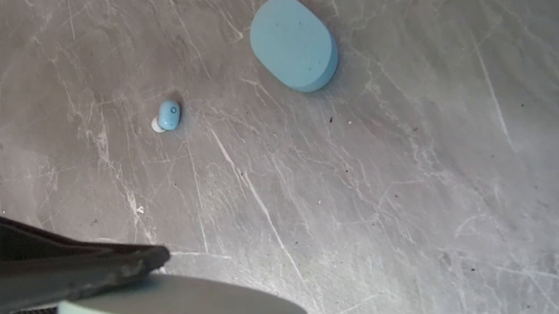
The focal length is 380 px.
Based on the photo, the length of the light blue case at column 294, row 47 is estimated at 2.4 inches.
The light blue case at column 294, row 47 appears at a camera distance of 9.2 inches.
